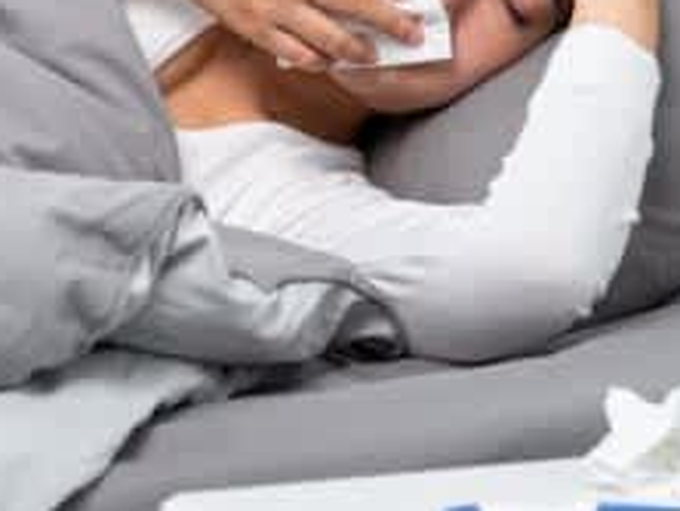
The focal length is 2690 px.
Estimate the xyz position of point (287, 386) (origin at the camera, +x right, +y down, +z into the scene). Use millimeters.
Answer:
(-30, 75, 1548)

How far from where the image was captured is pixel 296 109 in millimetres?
1889

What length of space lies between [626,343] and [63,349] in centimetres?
42

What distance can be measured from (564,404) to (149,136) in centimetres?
36

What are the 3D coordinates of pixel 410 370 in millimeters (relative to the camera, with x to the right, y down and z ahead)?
(42, 69, 1600)

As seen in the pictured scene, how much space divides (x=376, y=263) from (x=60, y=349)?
0.31 metres

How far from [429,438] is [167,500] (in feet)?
0.54

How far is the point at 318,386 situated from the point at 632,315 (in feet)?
1.00

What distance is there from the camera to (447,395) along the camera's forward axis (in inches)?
59.5

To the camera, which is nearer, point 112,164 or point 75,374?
point 75,374

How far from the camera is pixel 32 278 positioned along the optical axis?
1.35m

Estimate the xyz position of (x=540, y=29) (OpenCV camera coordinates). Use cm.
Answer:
(14, -15, 183)

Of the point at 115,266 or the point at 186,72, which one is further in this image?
the point at 186,72

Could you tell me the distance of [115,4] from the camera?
1767 millimetres

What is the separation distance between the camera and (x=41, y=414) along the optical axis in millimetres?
1369

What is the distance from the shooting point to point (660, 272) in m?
1.77

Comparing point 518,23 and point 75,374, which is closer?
point 75,374

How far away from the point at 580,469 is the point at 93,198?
288 millimetres

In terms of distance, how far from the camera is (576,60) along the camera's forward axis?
1684mm

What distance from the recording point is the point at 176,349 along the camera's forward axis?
4.75 ft

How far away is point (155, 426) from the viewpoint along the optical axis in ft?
4.70
